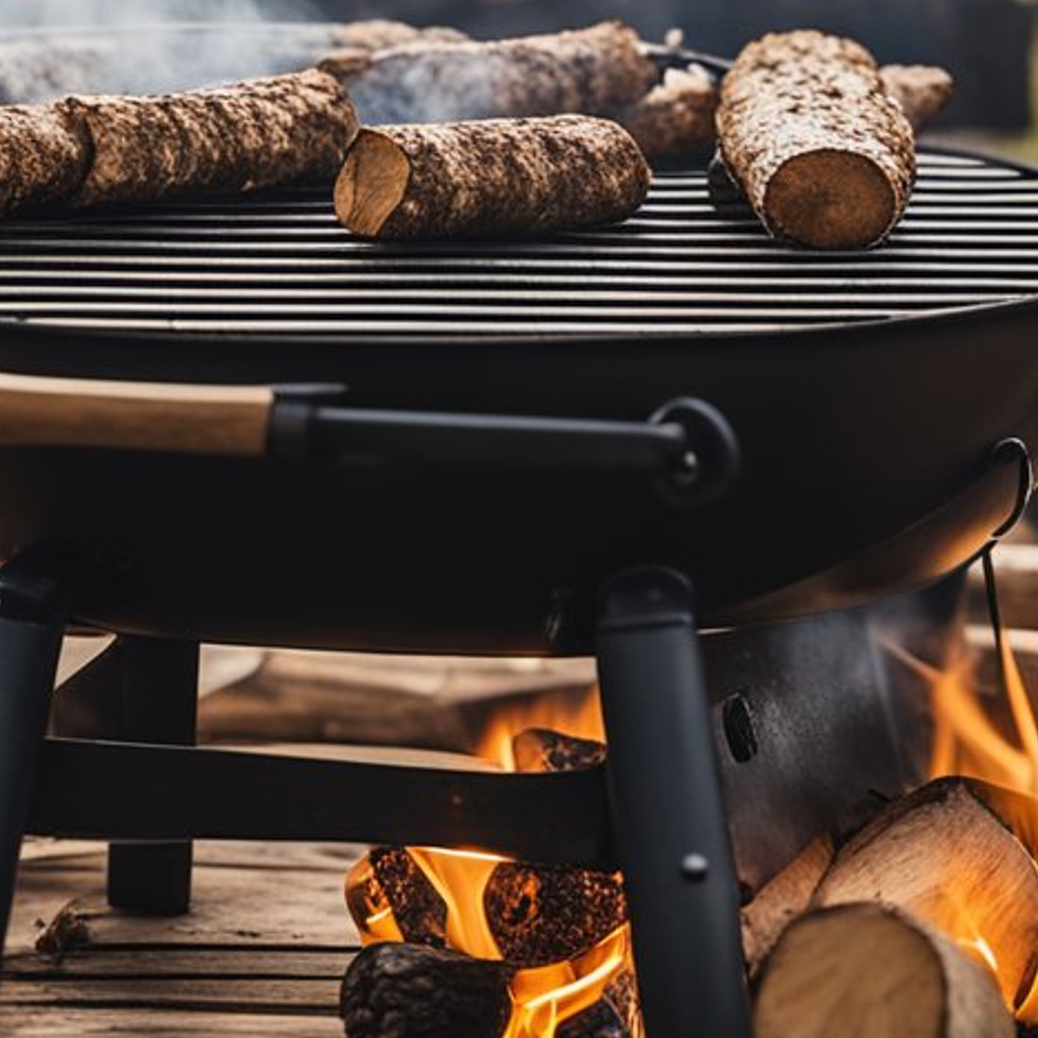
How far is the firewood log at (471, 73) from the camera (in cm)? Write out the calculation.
Edge pixels: (348, 96), (657, 64)
True size ≈ 32.6 cm
Size in the image = √((657 - 348)² + (96 - 64)²) = 311 px
Focal length ≈ 2760 px
Depth = focal length × true size / size in the image = 2760 × 32.6 / 311 = 289.3 cm
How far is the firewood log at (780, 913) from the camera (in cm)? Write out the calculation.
Edge pixels: (831, 839), (743, 947)
True size ≈ 12.3 cm
Size in the image = √((831 - 743)² + (947 - 839)²) = 139 px
Depth = focal length × true size / size in the image = 2760 × 12.3 / 139 = 244.2 cm
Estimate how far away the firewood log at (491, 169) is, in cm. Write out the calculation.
Edge pixels: (332, 191), (650, 169)
True size ≈ 28.5 cm
Size in the image = √((650 - 332)² + (191 - 169)²) = 319 px
Depth = focal length × true size / size in the image = 2760 × 28.5 / 319 = 246.6 cm
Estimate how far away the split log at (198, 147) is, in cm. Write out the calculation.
Edge pixels: (85, 155), (358, 119)
True size ≈ 26.1 cm
Size in the image = √((358 - 85)² + (155 - 119)²) = 275 px
Depth = focal length × true size / size in the image = 2760 × 26.1 / 275 = 261.9 cm
